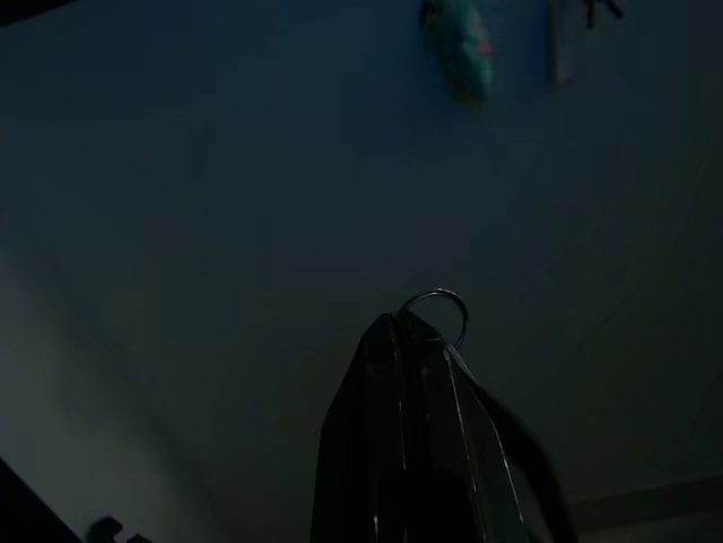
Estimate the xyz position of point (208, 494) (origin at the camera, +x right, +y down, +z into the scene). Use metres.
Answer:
(-0.277, 0.396, 0.809)

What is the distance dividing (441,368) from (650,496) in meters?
0.948

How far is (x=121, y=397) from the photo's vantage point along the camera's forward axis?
2.481 feet

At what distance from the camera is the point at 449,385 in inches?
3.11

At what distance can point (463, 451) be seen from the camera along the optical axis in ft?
0.229

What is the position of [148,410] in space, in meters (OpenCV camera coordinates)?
(-0.366, 0.233, 0.771)

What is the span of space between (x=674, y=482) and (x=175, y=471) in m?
0.870

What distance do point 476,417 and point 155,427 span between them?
0.833 meters

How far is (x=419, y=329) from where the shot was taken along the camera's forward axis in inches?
3.79

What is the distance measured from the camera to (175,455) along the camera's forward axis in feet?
2.594

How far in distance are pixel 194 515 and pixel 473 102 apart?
31.55 inches

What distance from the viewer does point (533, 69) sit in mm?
444

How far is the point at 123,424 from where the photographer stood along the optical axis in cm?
76.0

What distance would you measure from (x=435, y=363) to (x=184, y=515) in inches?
34.63

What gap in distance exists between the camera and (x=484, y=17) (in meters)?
0.420

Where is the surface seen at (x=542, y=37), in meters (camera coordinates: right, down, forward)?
(0.168, -0.221, 0.429)

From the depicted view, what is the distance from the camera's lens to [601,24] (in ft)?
1.407
